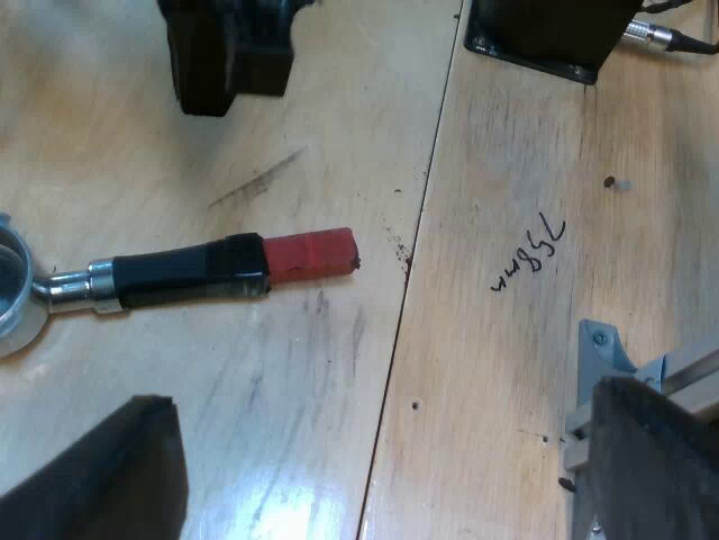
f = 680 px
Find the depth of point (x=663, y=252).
16.3 inches
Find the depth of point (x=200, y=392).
12.9 inches
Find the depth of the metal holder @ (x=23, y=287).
11.9 inches
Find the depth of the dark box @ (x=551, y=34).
17.5 inches
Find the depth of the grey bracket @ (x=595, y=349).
14.8 inches
